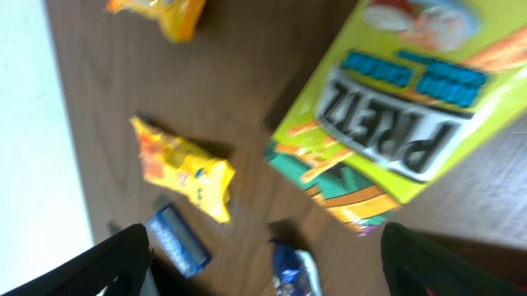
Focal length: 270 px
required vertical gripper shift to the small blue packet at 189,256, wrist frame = Down by 149 millimetres.
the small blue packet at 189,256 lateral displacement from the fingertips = Left by 76 millimetres.
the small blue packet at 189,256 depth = 279 millimetres.
